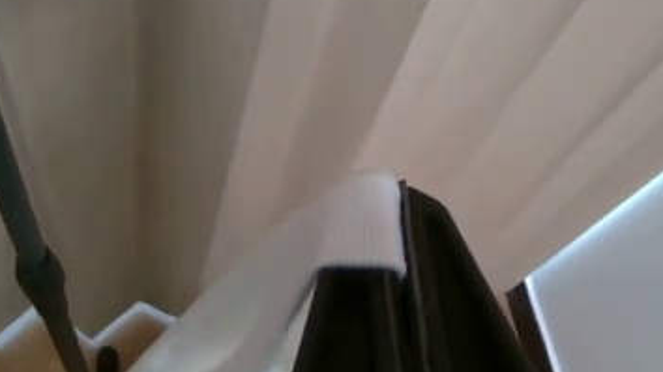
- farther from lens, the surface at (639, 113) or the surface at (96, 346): the surface at (96, 346)
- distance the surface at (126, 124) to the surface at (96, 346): 64.2 cm
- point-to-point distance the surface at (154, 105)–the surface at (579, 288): 99.3 cm
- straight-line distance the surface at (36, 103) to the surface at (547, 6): 56.5 cm
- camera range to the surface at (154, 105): 77.6 cm
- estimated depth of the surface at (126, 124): 80.2 cm
